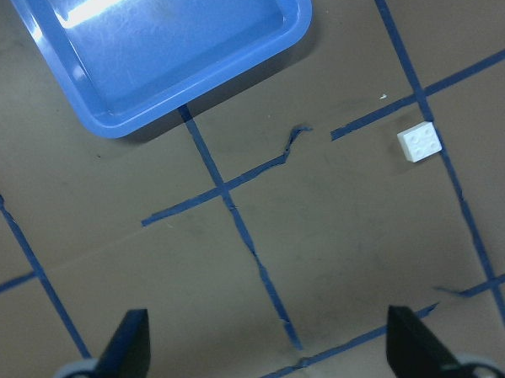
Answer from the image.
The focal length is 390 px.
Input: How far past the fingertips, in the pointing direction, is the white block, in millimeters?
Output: about 259 mm
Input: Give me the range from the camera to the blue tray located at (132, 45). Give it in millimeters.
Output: about 424 mm
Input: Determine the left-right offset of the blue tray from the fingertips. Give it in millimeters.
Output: 126 mm left
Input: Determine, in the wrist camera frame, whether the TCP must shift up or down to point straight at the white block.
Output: up
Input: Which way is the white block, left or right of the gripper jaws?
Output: right
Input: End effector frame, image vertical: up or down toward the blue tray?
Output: up
